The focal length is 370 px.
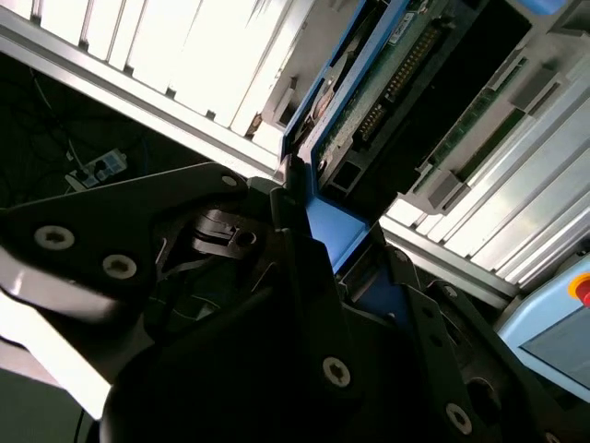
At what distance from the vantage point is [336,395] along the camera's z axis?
2.37 inches

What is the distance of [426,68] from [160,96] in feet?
0.935

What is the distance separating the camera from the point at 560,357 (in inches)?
17.58

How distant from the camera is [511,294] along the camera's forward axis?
0.441 meters

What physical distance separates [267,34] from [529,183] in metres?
0.291

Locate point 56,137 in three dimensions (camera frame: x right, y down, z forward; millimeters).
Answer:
(-798, -278, 1214)

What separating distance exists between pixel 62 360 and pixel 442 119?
4.36 inches

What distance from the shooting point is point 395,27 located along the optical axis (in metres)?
0.127

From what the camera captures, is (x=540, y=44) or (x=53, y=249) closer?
(x=53, y=249)

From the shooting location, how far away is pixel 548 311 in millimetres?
406

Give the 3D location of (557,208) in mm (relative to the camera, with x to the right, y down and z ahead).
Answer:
(275, -12, 377)

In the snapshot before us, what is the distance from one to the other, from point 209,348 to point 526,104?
33.2 centimetres

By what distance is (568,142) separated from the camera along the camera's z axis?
0.340m

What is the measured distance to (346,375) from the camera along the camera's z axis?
65 mm

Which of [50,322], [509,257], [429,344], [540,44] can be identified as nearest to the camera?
[50,322]

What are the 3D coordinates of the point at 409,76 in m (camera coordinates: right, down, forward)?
(0.034, -0.042, 0.107)

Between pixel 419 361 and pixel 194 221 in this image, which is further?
pixel 194 221

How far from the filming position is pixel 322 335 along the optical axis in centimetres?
7.1

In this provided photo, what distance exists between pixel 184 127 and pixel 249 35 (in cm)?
10.4

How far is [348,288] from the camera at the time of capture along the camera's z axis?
0.130 m

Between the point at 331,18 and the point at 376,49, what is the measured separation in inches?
7.17

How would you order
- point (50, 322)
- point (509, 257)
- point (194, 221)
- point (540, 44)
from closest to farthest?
point (50, 322) < point (194, 221) < point (540, 44) < point (509, 257)

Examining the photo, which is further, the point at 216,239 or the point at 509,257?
the point at 509,257
